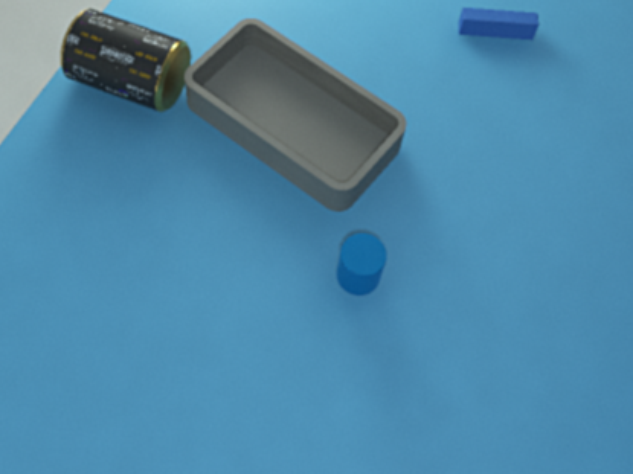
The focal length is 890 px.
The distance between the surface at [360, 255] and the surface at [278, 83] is 225 millimeters.
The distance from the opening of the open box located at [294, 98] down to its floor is 35 millimeters.
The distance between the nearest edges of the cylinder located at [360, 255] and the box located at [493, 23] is 287 millimeters.
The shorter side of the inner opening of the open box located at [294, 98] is 94 millimeters.
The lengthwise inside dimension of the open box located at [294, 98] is 191 millimeters.
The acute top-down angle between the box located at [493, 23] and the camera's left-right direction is 3 degrees.
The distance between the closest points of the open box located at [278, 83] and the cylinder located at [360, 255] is 46 millimeters.
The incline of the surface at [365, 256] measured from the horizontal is 0 degrees.
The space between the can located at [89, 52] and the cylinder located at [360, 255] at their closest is 226 millimeters.
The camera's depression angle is 63 degrees.
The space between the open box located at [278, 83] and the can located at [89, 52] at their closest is 6 millimeters.
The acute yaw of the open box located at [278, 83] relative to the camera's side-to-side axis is 38 degrees.
